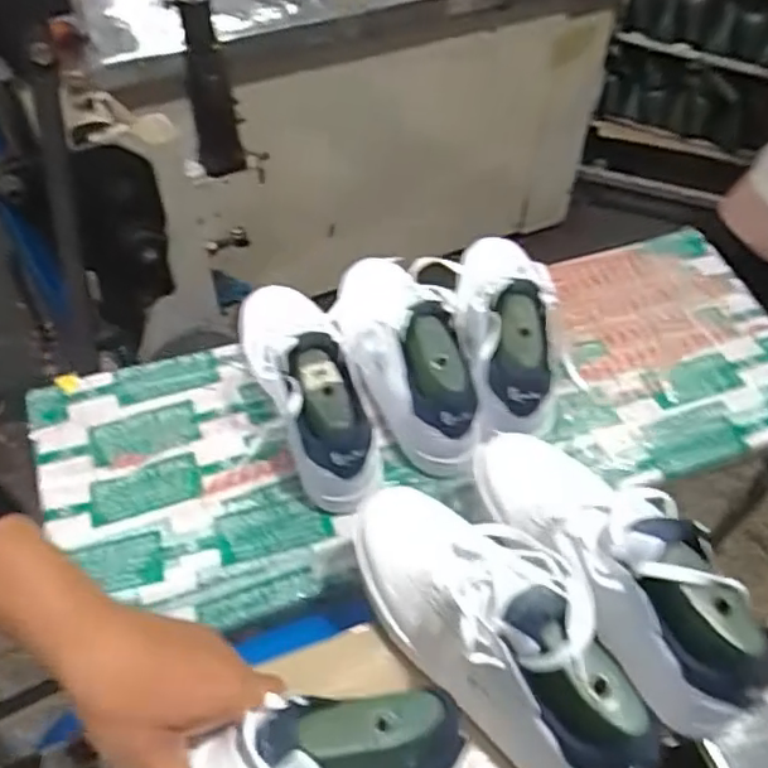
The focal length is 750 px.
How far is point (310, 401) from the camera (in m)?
0.712
